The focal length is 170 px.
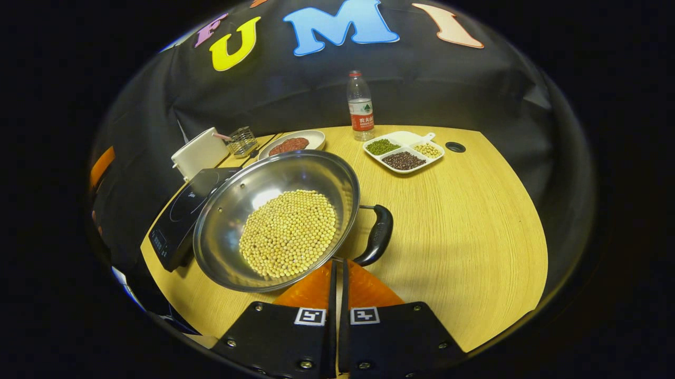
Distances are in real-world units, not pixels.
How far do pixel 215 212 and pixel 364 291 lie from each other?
0.277 metres

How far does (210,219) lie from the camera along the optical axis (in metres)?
0.224

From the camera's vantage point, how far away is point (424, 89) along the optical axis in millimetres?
370

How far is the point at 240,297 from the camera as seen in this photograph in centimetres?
17.1

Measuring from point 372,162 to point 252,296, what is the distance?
363 mm

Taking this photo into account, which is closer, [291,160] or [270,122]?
[291,160]

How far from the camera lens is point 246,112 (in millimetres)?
581

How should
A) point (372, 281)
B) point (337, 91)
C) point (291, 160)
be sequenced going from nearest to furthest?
point (372, 281)
point (291, 160)
point (337, 91)

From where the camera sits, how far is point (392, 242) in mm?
210

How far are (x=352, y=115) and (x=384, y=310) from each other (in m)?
0.455

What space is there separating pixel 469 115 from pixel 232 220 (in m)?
0.708

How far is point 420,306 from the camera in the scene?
2.41 inches

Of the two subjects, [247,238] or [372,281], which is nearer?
[372,281]

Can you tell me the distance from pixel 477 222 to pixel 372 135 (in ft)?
1.184

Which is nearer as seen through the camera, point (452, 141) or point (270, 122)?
point (452, 141)

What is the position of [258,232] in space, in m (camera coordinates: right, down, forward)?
(-0.129, 0.070, 0.241)

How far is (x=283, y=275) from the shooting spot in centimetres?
18.2

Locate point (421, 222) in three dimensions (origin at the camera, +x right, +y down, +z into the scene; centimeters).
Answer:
(12.1, 4.7, 22.2)

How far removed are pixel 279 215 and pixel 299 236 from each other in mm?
61

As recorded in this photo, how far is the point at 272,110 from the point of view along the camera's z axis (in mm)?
560

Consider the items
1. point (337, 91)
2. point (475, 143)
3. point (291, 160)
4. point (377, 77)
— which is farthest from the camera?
point (337, 91)

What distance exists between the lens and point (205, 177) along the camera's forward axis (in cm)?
36.8

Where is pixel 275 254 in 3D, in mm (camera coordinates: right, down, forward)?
(-88, 95, 207)
